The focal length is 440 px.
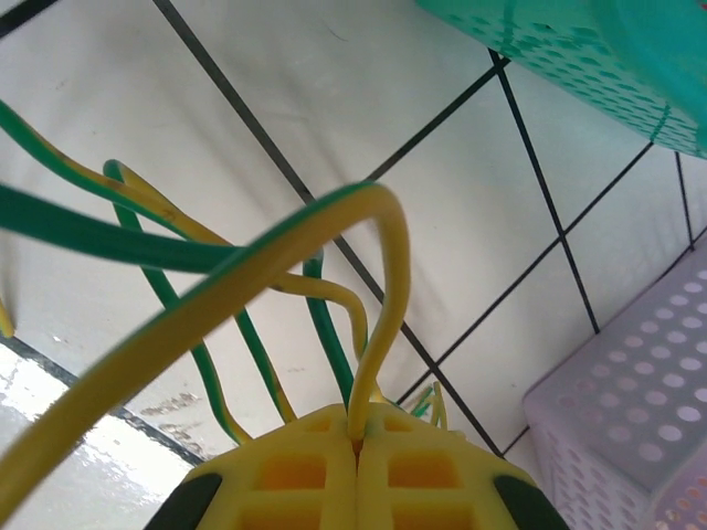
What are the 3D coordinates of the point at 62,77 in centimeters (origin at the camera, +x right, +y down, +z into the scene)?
(-7.9, -5.2, 11.8)

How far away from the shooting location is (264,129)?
147mm

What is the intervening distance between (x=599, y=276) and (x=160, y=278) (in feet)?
0.796

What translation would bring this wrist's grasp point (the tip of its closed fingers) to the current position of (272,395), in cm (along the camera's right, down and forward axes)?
(-3.3, 1.8, 8.3)

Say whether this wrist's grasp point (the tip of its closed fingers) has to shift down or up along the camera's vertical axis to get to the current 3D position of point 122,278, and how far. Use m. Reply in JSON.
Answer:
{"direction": "up", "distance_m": 0.031}

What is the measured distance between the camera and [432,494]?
0.197 ft

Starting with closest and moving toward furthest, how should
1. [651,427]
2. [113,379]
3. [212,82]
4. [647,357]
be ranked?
[113,379]
[212,82]
[651,427]
[647,357]

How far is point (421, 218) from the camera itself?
18.8 cm

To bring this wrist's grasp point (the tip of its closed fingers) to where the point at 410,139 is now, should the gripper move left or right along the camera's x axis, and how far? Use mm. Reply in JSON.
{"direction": "right", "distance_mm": 22}

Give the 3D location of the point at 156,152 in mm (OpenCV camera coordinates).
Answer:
(-60, -35, 134)

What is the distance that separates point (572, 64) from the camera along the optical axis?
14.0 cm

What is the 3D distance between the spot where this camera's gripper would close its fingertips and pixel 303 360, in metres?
0.090

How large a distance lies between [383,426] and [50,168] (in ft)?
0.372

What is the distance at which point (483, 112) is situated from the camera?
187mm

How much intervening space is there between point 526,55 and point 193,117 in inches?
4.68

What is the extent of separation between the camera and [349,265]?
17.8cm

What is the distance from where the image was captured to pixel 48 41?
115 mm

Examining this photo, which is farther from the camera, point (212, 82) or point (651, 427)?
point (651, 427)

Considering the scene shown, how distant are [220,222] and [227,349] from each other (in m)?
0.049

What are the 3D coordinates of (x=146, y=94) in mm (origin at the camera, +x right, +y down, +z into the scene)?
(-61, -51, 128)

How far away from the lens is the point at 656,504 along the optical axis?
18.6 cm

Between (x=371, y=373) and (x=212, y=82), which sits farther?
(x=212, y=82)

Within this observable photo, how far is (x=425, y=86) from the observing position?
6.71 inches

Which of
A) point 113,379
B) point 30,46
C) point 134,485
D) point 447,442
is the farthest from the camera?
point 134,485

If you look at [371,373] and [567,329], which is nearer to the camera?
[371,373]

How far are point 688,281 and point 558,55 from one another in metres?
0.222
